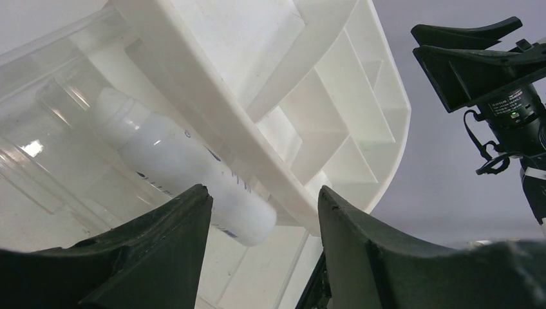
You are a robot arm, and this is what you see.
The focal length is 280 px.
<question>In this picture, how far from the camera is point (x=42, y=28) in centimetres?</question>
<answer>27.9 cm.</answer>
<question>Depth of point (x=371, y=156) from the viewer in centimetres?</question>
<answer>27.1 cm.</answer>
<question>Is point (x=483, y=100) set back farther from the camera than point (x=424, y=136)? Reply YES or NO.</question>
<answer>NO.</answer>
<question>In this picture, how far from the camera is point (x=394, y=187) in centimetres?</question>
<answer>75.9 cm.</answer>
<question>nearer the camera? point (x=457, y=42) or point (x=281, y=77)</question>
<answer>Point (x=281, y=77).</answer>
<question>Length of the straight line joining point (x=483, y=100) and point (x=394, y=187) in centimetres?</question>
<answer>49.5 cm.</answer>
